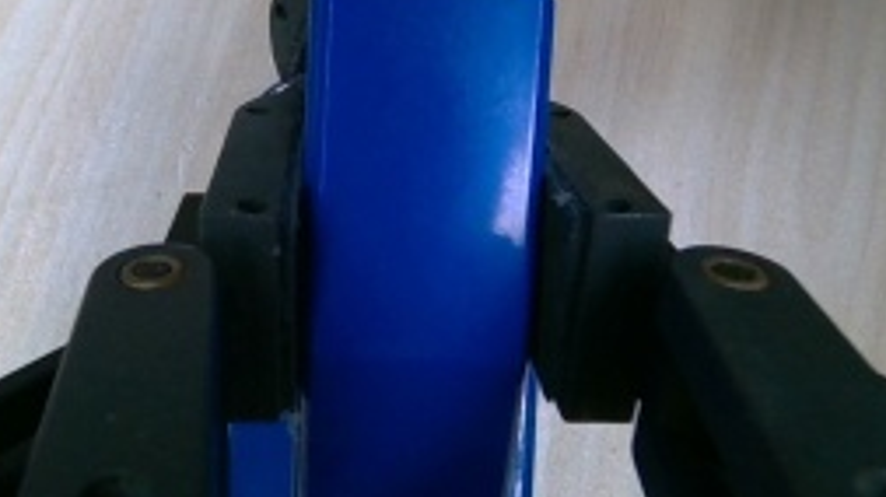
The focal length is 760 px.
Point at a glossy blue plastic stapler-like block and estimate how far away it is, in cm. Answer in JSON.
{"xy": [425, 246], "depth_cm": 7.3}
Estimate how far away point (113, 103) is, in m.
0.157
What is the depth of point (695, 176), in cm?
15.4
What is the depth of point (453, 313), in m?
0.074
